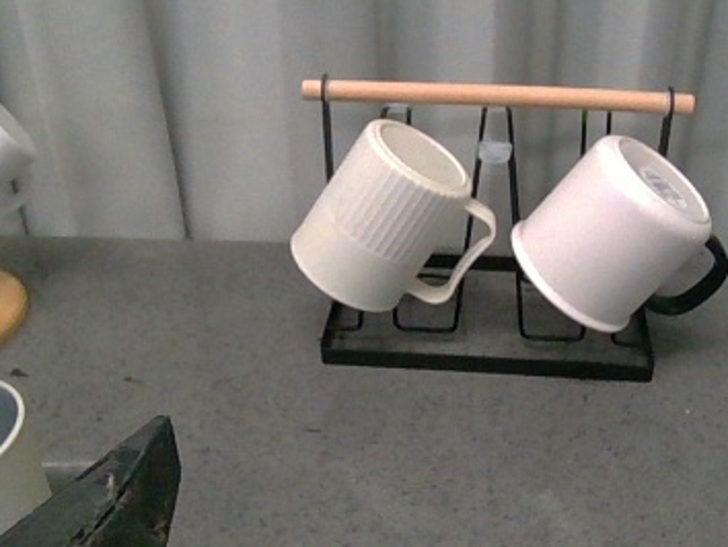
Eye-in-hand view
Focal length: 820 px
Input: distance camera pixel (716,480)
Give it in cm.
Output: Pixel (716,480) sits about 45.9 centimetres away.
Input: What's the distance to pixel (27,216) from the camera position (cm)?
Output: The camera is 74.6 centimetres from pixel (27,216).
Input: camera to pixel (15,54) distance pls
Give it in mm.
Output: Its depth is about 659 millimetres.
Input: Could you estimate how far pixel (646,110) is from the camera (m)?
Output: Roughly 0.518 metres.
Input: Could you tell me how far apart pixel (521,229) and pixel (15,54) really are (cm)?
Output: They're about 42.4 centimetres apart.
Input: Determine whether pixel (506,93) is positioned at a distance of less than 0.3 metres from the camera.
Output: No.
